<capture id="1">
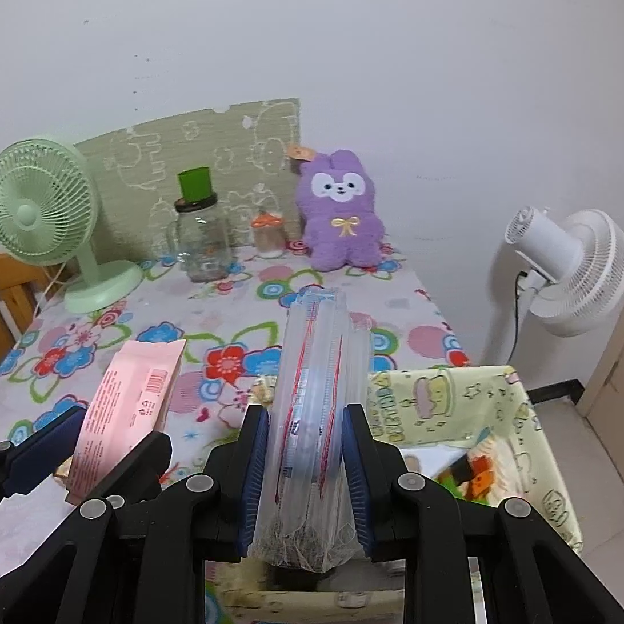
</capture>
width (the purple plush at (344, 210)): 132mm
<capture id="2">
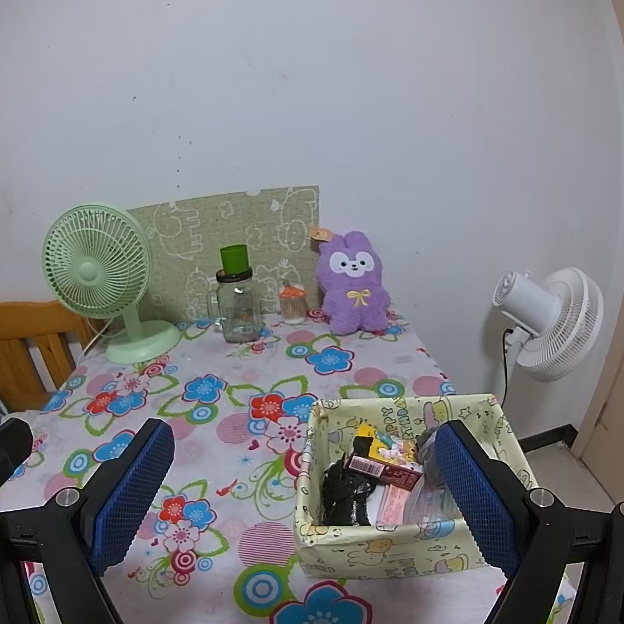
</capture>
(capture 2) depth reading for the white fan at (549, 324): 668mm
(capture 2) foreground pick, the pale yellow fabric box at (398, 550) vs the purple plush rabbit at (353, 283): The pale yellow fabric box
